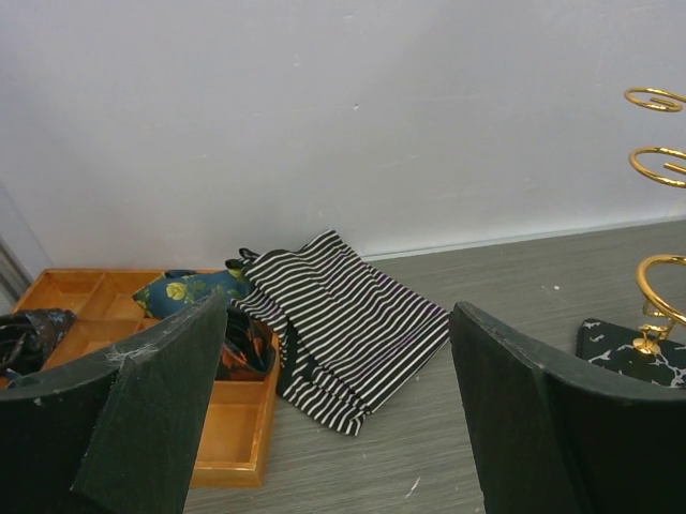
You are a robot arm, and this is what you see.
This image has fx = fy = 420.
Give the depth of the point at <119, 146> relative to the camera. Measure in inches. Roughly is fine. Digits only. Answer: 20
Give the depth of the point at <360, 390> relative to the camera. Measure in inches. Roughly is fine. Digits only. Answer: 18
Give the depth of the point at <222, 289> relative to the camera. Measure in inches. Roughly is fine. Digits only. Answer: 20
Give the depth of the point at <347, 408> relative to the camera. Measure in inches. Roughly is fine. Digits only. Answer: 18
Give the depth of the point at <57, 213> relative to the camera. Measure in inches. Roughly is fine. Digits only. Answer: 21
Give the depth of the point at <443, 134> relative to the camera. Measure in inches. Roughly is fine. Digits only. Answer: 22
